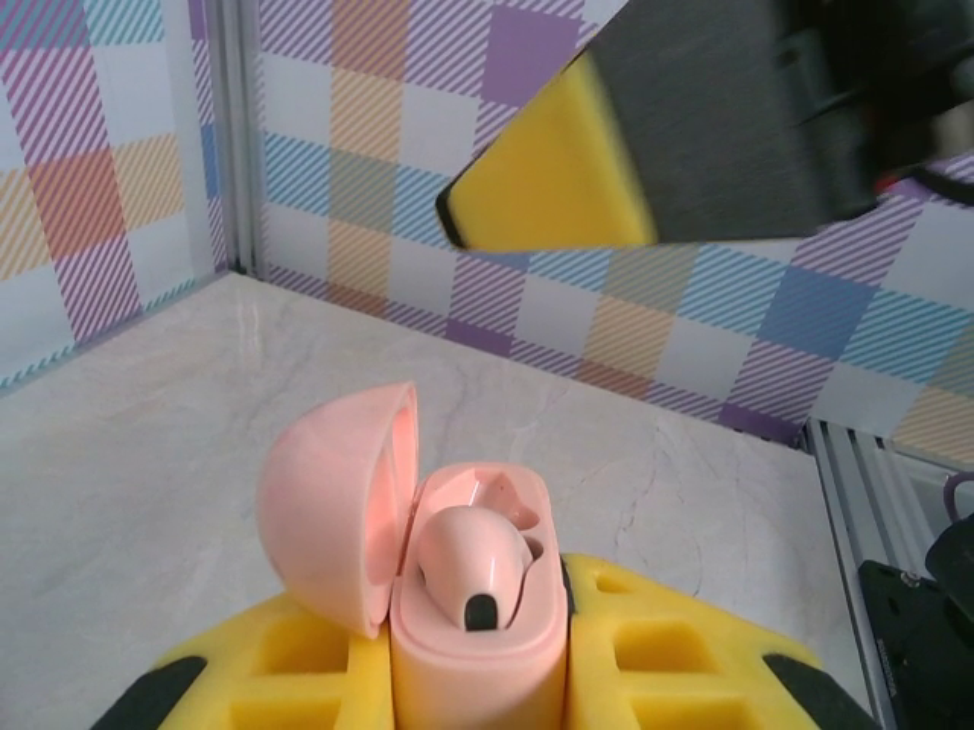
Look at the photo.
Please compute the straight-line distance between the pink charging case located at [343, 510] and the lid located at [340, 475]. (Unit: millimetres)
About 5 millimeters.
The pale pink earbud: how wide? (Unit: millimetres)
About 13 millimeters.
